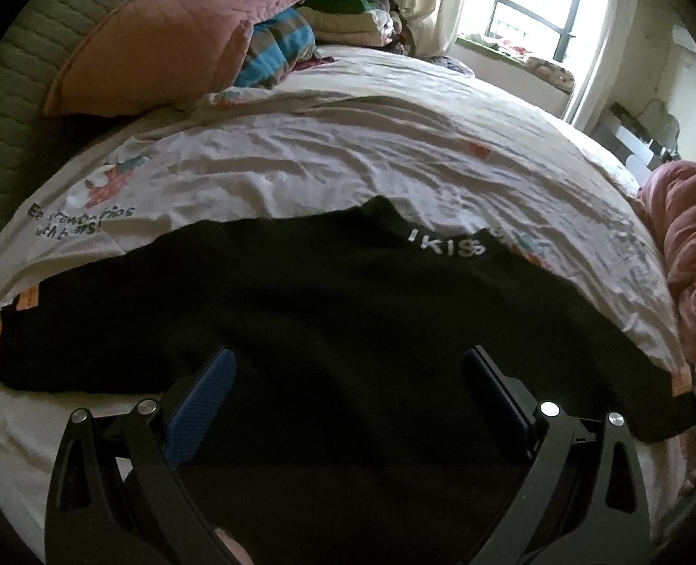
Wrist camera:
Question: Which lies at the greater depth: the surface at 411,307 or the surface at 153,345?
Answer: surface at 411,307

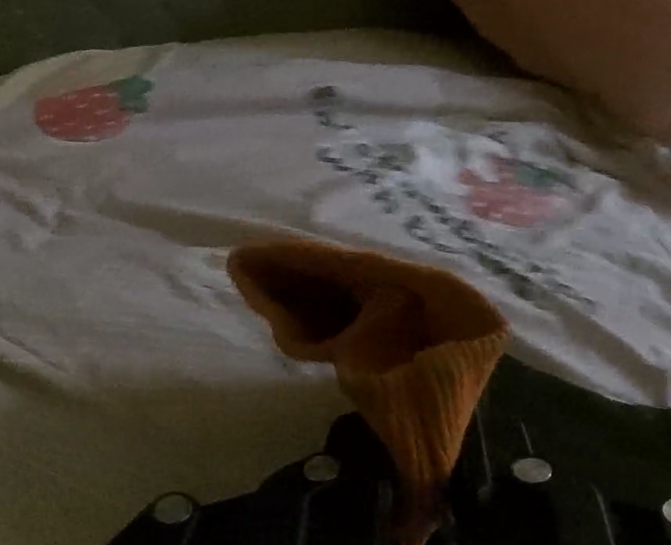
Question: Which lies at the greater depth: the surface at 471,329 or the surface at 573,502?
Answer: surface at 471,329

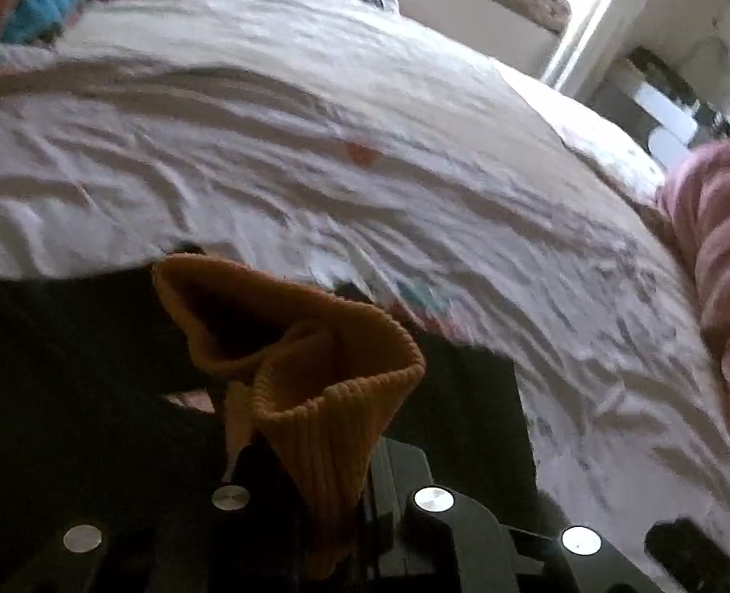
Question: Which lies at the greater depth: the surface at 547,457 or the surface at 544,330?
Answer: surface at 544,330

